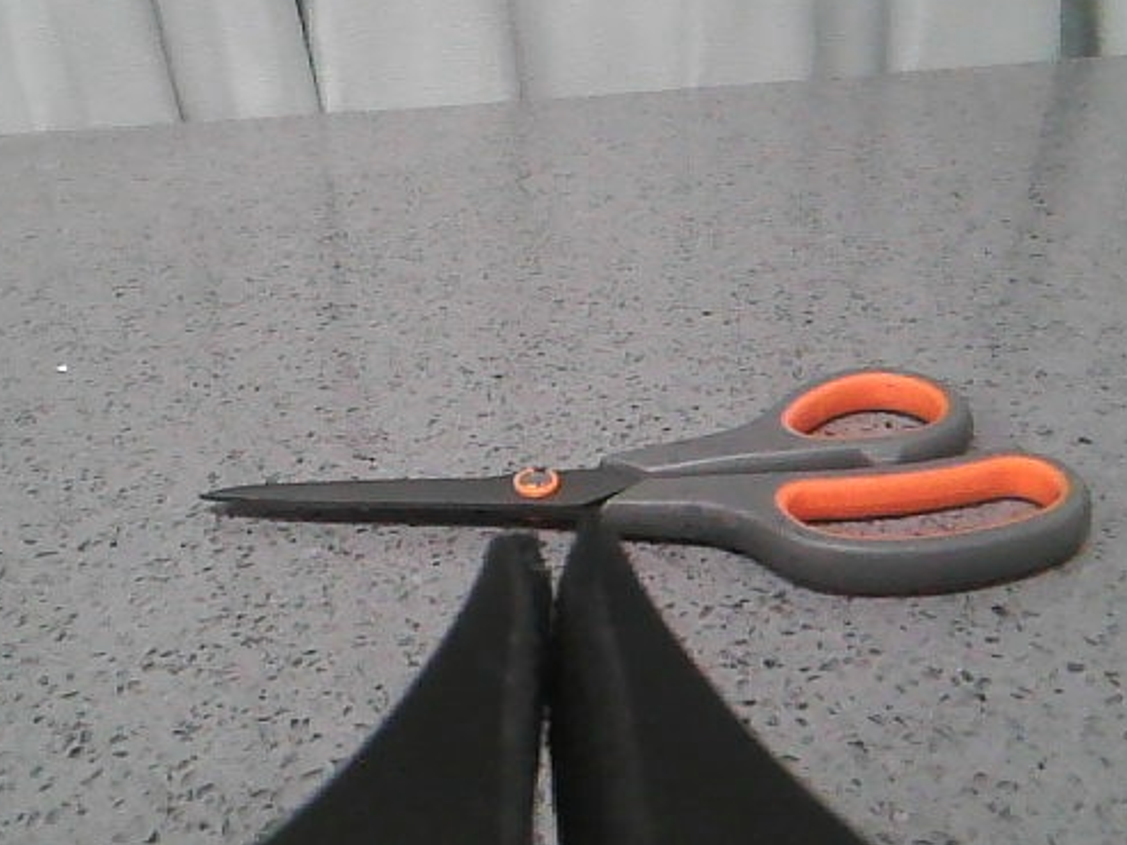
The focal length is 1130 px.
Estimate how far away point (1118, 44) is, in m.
0.609
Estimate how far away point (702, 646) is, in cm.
22.6
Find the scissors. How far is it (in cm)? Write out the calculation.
Pixel: (759, 488)
Endpoints: (319, 482), (1082, 482)
Size in the image = 1082 - 319 = 763 px
Real size ≈ 17.5 cm
Depth = focal length · real size / size in the image = 1130 · 17.5 / 763 = 25.9 cm
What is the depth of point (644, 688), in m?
0.083
